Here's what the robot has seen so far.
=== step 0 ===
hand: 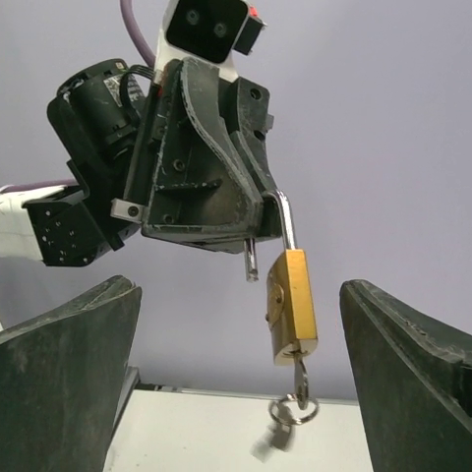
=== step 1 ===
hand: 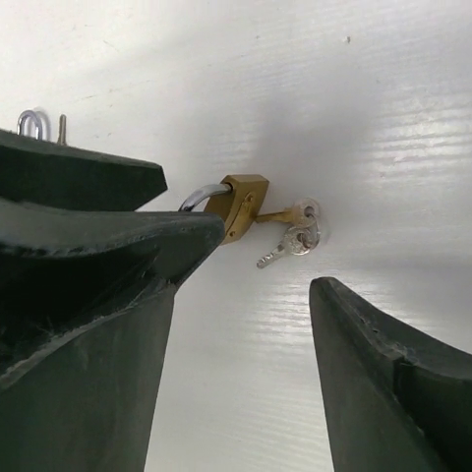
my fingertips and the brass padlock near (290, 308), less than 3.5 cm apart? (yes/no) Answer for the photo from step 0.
yes
